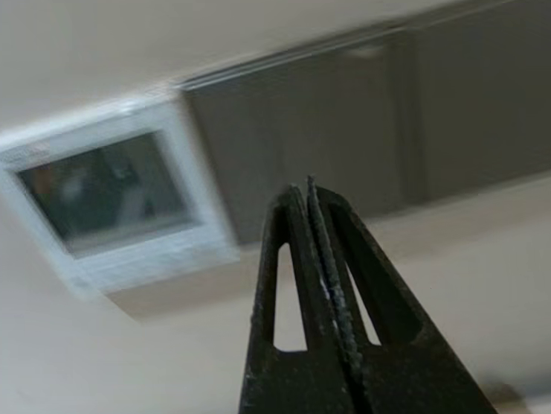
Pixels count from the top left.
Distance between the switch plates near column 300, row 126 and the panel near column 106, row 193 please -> Approximately 9.8 cm.
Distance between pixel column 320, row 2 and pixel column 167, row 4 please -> Approximately 6.3 cm.
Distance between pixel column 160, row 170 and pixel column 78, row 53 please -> Approximately 6.1 cm.
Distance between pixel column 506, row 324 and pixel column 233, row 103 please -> Approximately 23.1 cm.
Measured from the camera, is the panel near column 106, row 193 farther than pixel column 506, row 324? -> no
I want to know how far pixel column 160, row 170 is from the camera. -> 22.4 cm, roughly.
